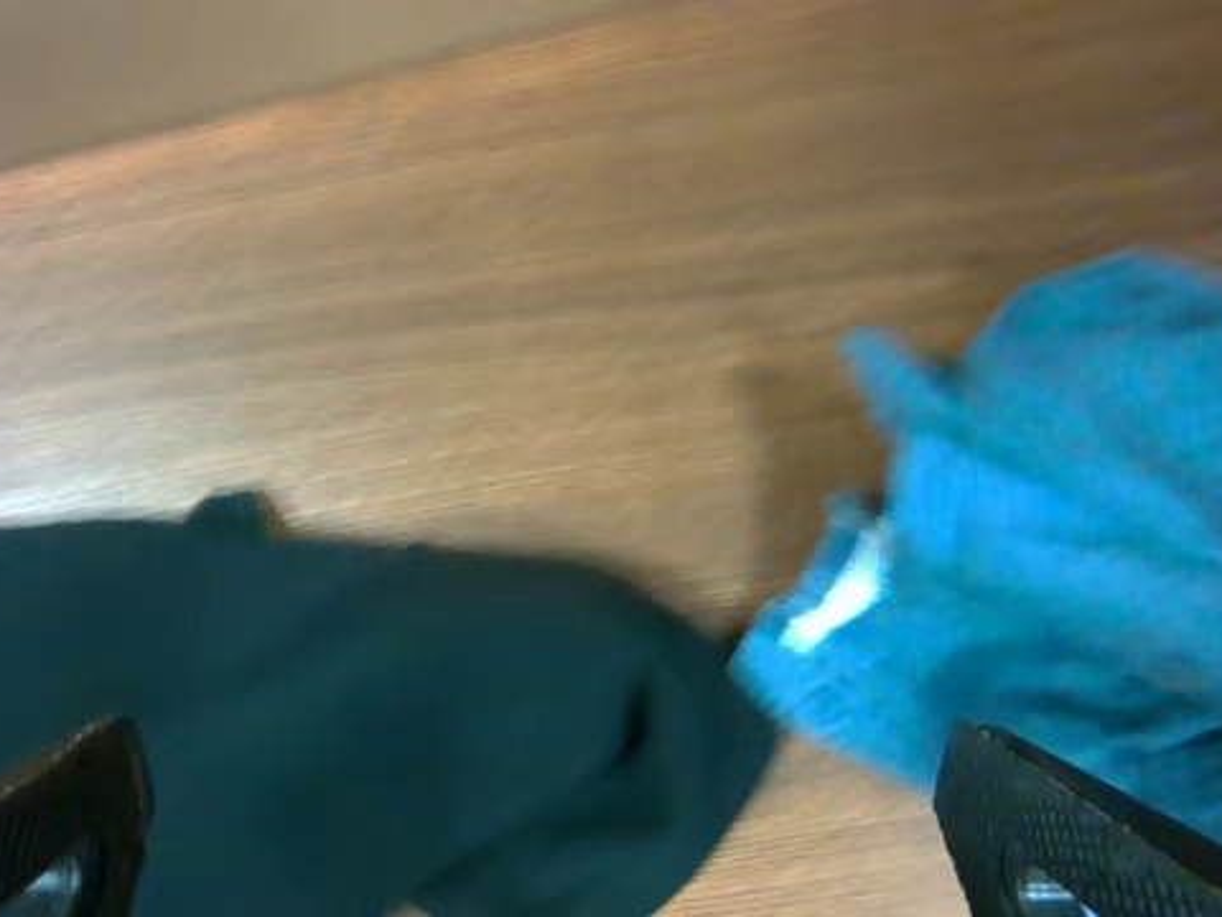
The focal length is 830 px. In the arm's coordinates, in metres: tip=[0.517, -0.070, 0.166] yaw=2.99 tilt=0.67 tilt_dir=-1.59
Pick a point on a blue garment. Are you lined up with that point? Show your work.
Blue garment: pixel (1126, 610)
Where the gripper would land if it went straight down: (621, 691)
Offset right in the image ≈ 0.124 m
Offset up in the image ≈ 0.022 m
Image right, in the arm's axes = (cos(yaw), sin(yaw)) = (cos(2.99), sin(2.99)) = (-0.989, 0.151)
Image up, in the arm's axes = (-sin(yaw), cos(yaw)) = (-0.151, -0.989)
Move = offset right × image right + offset up × image up = 0.124 × (-0.989, 0.151) + 0.022 × (-0.151, -0.989) = (-0.126, -0.003) m
New position = tip + move = (0.517, -0.070) + (-0.126, -0.003) = (0.391, -0.073) m
Distance to move = √((-0.126)² + (-0.003)²) = 0.126 m
Lined up (within 0.02 m)? 0.126 ≥ 0.02, so no
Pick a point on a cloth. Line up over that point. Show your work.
Cloth: pixel (449, 734)
Where the gripper would land if it went straight down: (621, 691)
Offset right in the image ≈ -0.056 m
Offset up in the image ≈ -0.014 m
Image right, in the arm's axes = (cos(yaw), sin(yaw)) = (cos(2.99), sin(2.99)) = (-0.989, 0.151)
Image up, in the arm's axes = (-sin(yaw), cos(yaw)) = (-0.151, -0.989)
Move = offset right × image right + offset up × image up = -0.056 × (-0.989, 0.151) + (-0.014) × (-0.151, -0.989) = (0.057, 0.005) m
New position = tip + move = (0.517, -0.070) + (0.057, 0.005) = (0.574, -0.065) m
Distance to move = √(0.057² + 0.005²) = 0.057 m
Lined up to begin with (within 0.02 m)? 0.057 ≥ 0.02, so no
